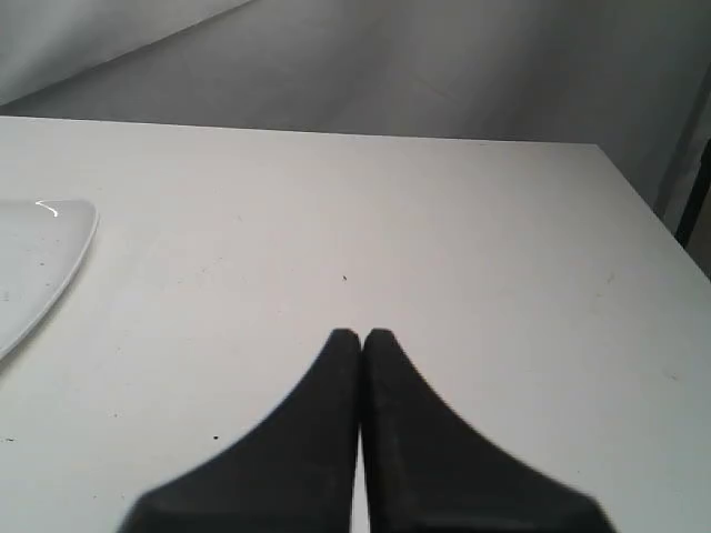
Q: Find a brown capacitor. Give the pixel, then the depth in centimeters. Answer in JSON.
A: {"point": null, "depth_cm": null}
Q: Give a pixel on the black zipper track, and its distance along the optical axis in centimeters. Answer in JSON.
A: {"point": null, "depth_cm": null}
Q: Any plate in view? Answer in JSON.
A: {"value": true}
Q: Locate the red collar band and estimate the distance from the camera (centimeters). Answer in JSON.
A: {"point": null, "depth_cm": null}
